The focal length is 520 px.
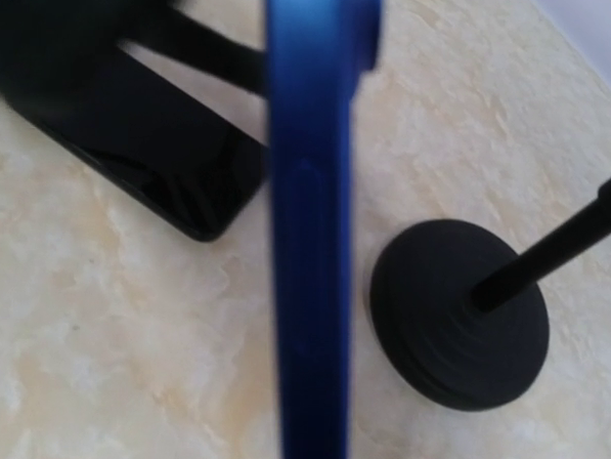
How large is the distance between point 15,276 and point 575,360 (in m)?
0.319

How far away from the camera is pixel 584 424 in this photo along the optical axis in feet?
0.920

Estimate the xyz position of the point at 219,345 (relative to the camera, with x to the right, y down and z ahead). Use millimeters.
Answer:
(-40, 54, 236)

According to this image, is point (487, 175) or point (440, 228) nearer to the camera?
point (440, 228)

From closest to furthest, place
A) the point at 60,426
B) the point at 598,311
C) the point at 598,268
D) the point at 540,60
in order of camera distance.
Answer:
1. the point at 60,426
2. the point at 598,311
3. the point at 598,268
4. the point at 540,60

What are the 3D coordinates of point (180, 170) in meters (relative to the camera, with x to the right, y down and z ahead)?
(-0.065, -0.031, 0.268)

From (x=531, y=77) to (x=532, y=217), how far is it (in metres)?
0.170

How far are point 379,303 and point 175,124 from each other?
0.481 feet

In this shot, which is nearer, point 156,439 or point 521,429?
point 156,439

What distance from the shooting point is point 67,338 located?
0.214 metres

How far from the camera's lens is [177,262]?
0.249 m

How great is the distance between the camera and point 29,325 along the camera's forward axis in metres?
0.210

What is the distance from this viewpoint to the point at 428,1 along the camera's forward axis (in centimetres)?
45.4

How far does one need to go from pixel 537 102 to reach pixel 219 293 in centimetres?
33.7

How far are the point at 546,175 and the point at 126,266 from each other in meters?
0.311

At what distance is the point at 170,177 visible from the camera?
10.37 inches

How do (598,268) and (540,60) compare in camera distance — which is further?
(540,60)

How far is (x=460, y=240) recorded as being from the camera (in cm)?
29.3

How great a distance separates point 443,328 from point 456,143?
157 millimetres

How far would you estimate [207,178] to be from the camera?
27.1cm

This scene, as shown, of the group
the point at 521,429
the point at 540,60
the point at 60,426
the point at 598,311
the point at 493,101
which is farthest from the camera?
the point at 540,60

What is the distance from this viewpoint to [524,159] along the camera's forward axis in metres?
0.382

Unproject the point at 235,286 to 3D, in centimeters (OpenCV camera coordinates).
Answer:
(-3.4, 2.8, 25.3)
